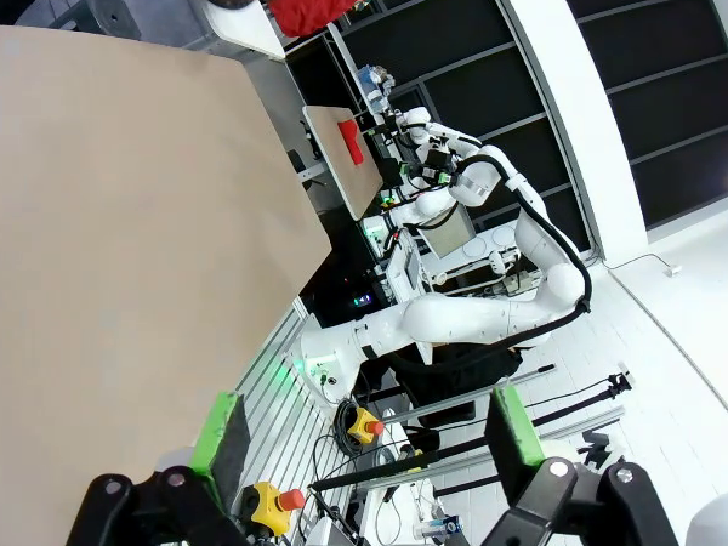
The tan table at (118, 234) has a depth from the camera of 50 cm.
A string stretched from the tan table at (118, 234) to the spot at (727, 163) would measure 607 cm.
The photo places the spot at (625, 306) at a depth of 378 cm.
The spot at (665, 431) appears at a camera distance of 222 cm.
Measured from the camera, the spot at (276, 311) is 81 cm away.
The segment joining the spot at (604, 87) and the spot at (625, 306) has a length of 235 cm.
The depth of the spot at (727, 163) is 398 cm.
